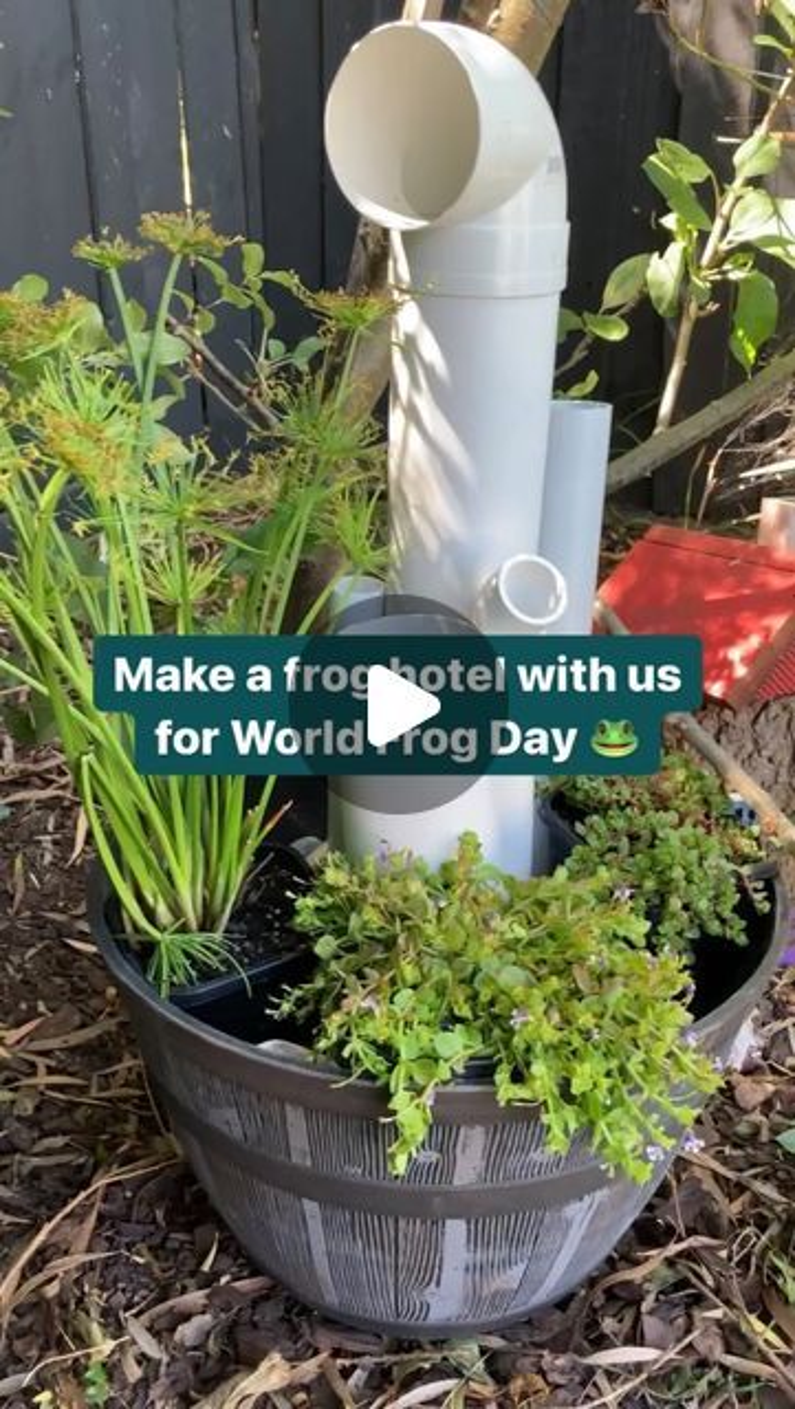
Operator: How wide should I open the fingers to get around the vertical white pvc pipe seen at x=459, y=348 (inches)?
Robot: Around 3.9 in
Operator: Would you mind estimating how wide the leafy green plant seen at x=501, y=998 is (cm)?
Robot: Around 28.0 cm
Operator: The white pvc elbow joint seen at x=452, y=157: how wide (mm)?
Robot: Around 132 mm
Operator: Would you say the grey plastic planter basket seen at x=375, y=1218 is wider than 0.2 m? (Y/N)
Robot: Y
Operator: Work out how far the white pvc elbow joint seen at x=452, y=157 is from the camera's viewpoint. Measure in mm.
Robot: Around 1179 mm
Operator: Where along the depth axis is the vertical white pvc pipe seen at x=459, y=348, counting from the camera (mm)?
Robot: Around 1242 mm
